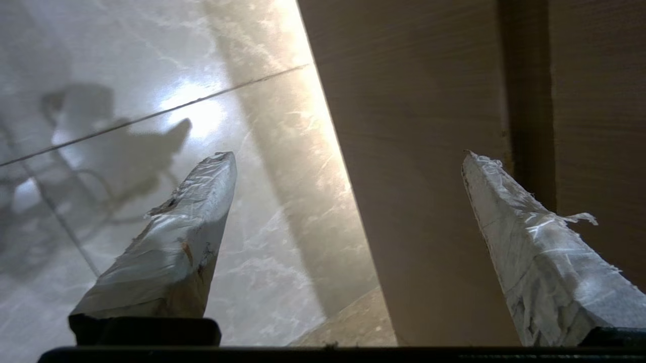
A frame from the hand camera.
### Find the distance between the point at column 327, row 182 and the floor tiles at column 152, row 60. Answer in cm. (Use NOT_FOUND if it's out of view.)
39.7

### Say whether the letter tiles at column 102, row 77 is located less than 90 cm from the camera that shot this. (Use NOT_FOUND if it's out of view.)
NOT_FOUND

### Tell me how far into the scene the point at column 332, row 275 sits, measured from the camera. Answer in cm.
77.4

